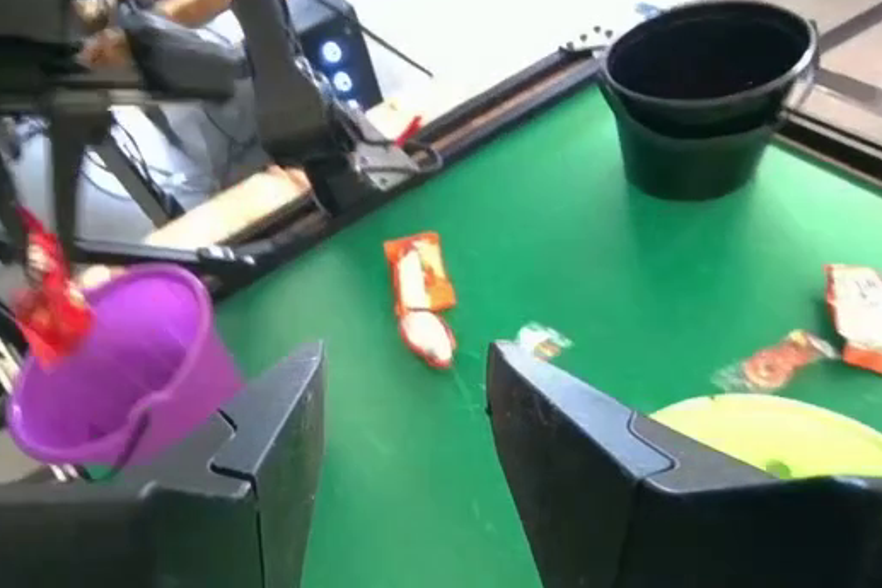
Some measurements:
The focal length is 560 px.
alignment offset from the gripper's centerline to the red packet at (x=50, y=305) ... Left 15.1 cm, down 4.2 cm.
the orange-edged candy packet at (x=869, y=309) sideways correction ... Right 32.2 cm.
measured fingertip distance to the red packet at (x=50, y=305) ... 20.2 cm.
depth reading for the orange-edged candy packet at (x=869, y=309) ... 36.3 cm.
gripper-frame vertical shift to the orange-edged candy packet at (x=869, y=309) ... Down 9.1 cm.
